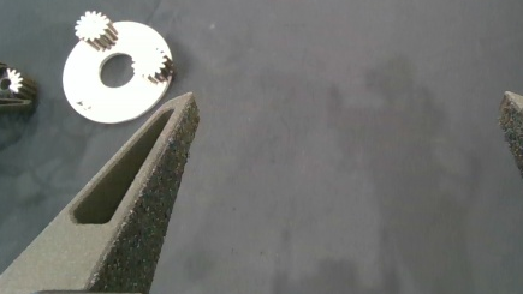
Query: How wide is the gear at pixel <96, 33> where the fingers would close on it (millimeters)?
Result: 49 millimeters
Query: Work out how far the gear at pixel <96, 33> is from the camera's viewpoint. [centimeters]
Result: 48 centimeters
